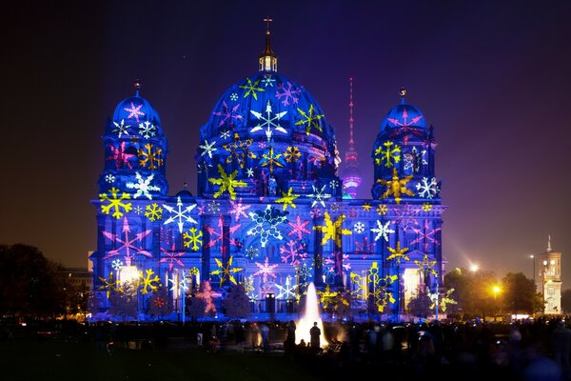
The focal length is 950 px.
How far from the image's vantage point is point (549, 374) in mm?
17891

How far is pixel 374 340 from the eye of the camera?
38719 millimetres

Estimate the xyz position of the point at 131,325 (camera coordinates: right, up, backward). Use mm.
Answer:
(-11275, -9879, -69625)

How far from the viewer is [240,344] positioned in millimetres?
57531

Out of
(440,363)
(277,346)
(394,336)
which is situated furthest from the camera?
(277,346)

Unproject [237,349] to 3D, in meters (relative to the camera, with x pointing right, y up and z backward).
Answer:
(-2.68, -8.82, -52.84)

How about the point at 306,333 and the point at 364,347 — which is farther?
the point at 306,333

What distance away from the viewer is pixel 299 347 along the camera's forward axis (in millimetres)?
40250

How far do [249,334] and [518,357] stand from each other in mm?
43688

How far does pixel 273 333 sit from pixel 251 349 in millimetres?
17998

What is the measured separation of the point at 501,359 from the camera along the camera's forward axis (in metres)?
25.5

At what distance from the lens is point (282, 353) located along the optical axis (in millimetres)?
48281

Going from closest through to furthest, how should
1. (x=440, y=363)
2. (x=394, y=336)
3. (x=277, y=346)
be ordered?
(x=440, y=363)
(x=394, y=336)
(x=277, y=346)

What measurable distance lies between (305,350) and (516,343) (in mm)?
12298

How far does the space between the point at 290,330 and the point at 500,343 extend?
42.9 feet

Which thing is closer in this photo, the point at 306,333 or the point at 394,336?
the point at 394,336

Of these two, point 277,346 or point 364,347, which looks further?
point 277,346

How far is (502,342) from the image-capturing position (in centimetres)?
3619

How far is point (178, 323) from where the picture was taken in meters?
79.3

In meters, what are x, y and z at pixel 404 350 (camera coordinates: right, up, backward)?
(5.77, -7.69, -45.81)

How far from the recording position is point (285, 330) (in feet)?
238

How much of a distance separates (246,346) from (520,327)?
611 inches

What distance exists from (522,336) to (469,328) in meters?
6.94
